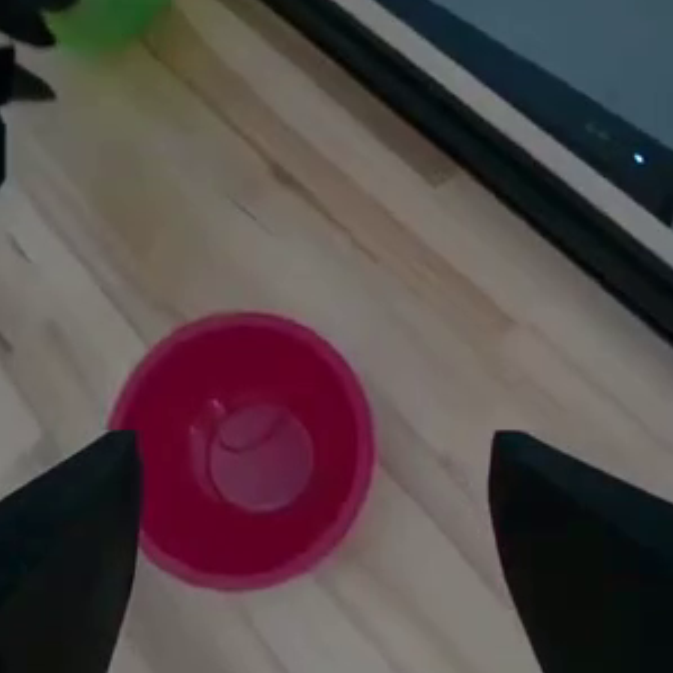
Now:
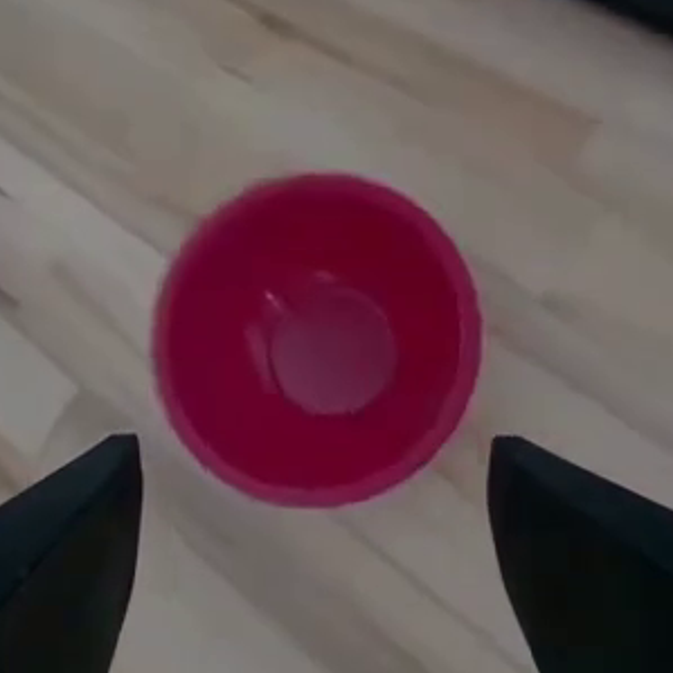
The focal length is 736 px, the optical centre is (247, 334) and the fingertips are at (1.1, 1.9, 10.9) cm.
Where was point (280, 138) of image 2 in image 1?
[264, 271]
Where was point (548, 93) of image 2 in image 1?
[480, 288]
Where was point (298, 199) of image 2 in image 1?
[256, 334]
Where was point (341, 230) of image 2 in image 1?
[287, 366]
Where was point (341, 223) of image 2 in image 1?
[287, 361]
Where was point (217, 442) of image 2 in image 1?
[148, 517]
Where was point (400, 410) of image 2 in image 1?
[301, 521]
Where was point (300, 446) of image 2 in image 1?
[214, 533]
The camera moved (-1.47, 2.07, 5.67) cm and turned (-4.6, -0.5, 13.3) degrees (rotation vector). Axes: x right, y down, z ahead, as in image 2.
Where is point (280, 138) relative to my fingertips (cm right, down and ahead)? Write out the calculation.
Same point in image 1: (264, 271)
Lens distortion: small
With the camera's turn undone = (264, 271) rotated by (4.6, 0.5, -13.3) degrees = (249, 208)
Shift in y = 208 − 138 = 70 px
Pixels from centre = 208 − 334 = -126 px
Depth = (focal length × move down − pixels from centre × move ahead) / shift = (736 × 2.07 − (-126) × 5.67) / 70 = (1523.52 − (-714.42)) / 70 = 2237.94 / 70 = 32.0 cm
Right of the camera = (x − centre x) × depth / focal length = (280 − 247) × 32.0 / 736 = 1.4 cm
Down from the camera = (y − centre y) × depth / focal length = (138 − 334) × 32.0 / 736 = -8.5 cm
Offset = (right, down, depth) − fingertips = (1.4, -8.5, 32.0) − (1.1, 1.9, 10.9) = (0.3, -10.4, 21.1) cm
Is that point where the fingertips would close? no
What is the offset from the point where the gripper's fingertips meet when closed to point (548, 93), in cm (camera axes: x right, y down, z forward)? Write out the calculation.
Same point in image 1: (480, 288)
Lens distortion: small
With the camera's turn undone = (480, 288) rotated by (4.6, 0.5, -13.3) degrees = (466, 174)
Shift in x = 466 − 548 = -82 px
Pixels from centre = 466 − 247 = 219 px
Depth = (focal length × move right − pixels from centre × move ahead) / shift = (736 × (-1.47) − 219 × 5.67) / (-82) = (-1081.92 − 1241.73) / (-82) = -2323.65 / (-82) = 28.3 cm
Right of the camera = (x − centre x) × depth / focal length = (548 − 247) × 28.3 / 736 = 11.6 cm
Down from the camera = (y − centre y) × depth / focal length = (93 − 334) × 28.3 / 736 = -9.3 cm
Offset = (right, down, depth) − fingertips = (11.6, -9.3, 28.3) − (1.1, 1.9, 10.9) = (10.5, -11.2, 17.4) cm
Is that point where the fingertips would close? no
